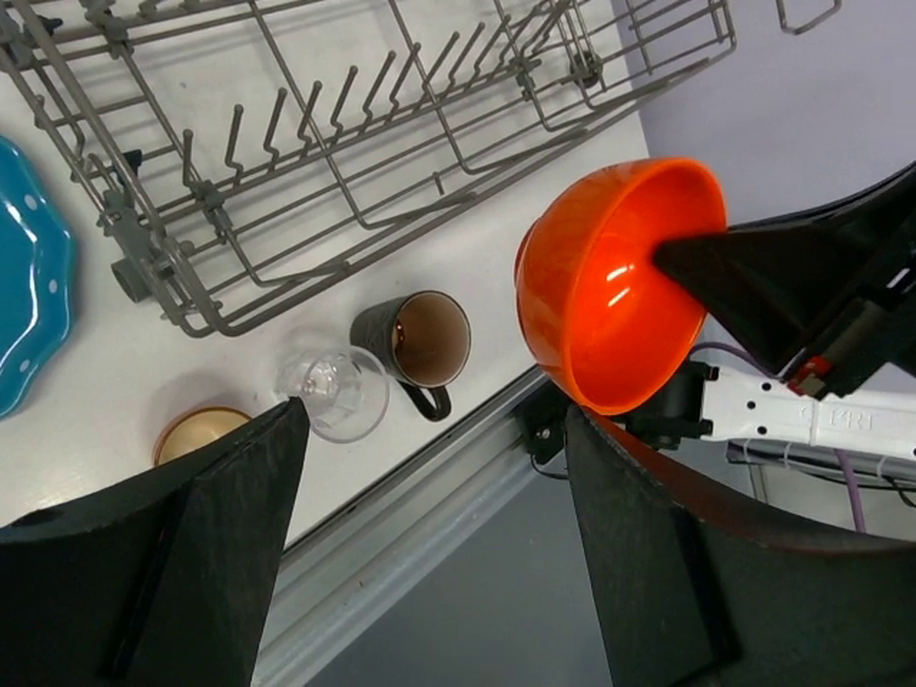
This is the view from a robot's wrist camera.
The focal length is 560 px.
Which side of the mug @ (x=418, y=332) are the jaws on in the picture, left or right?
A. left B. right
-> B
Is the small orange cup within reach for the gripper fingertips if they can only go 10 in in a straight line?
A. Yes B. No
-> A
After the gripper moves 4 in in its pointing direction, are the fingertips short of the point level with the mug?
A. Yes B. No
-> A
